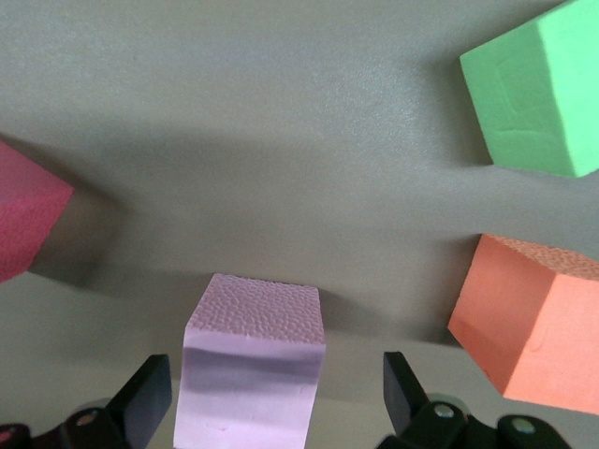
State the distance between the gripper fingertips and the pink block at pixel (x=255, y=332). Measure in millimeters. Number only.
19
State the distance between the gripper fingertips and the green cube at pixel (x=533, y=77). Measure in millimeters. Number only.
155
